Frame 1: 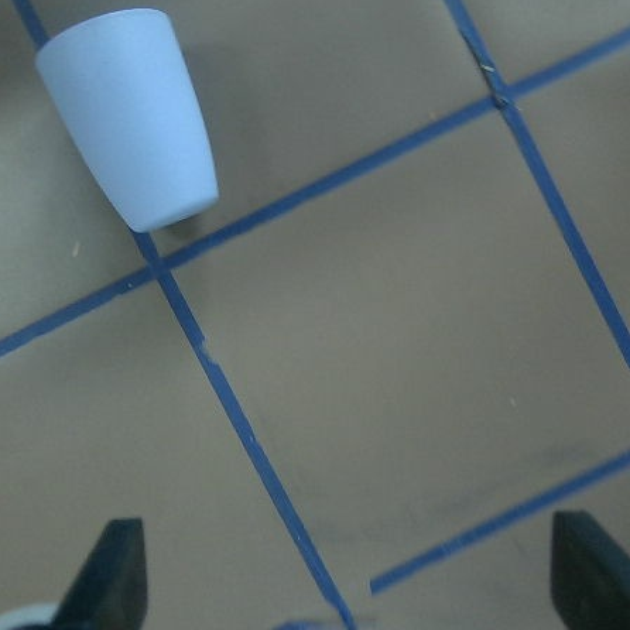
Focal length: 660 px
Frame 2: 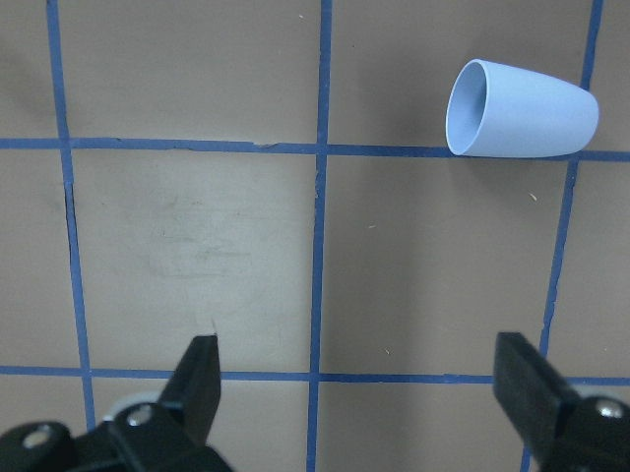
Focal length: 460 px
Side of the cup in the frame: right.
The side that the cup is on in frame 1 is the left.
